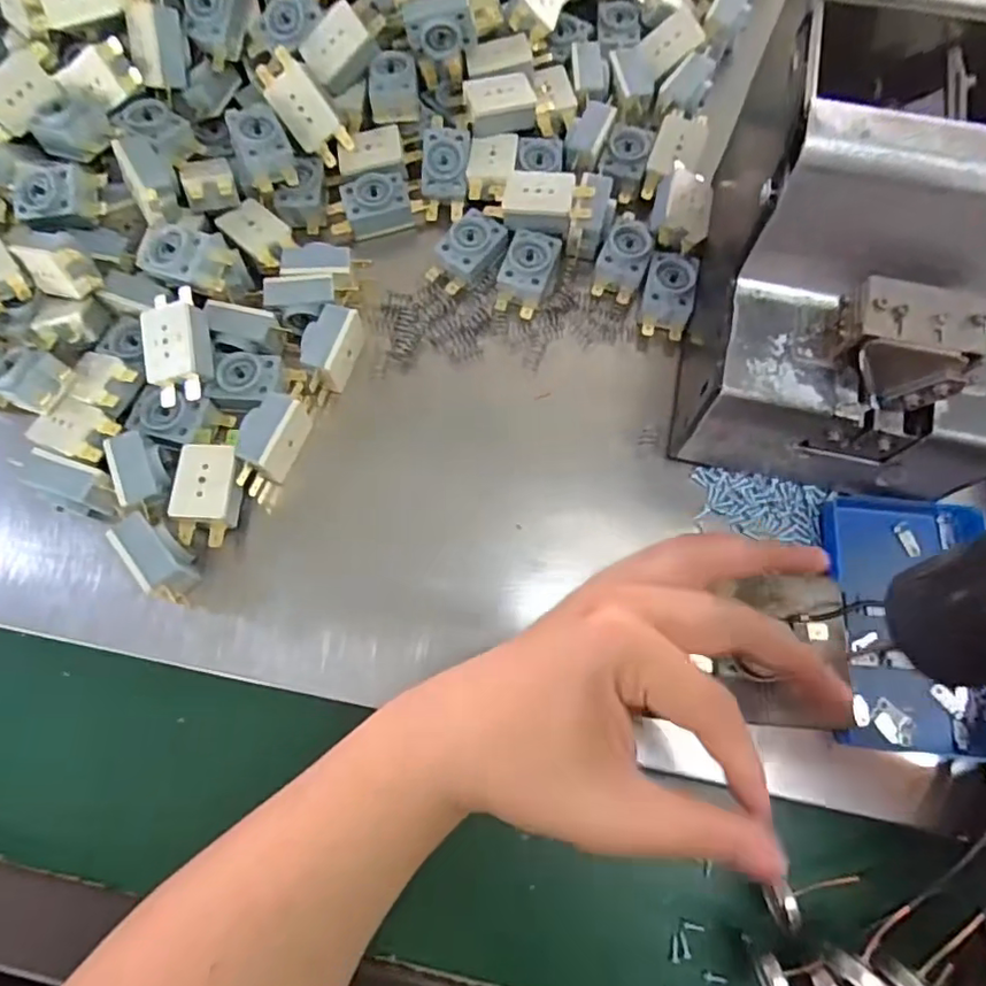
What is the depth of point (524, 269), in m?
0.350
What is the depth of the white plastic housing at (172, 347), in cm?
32.4
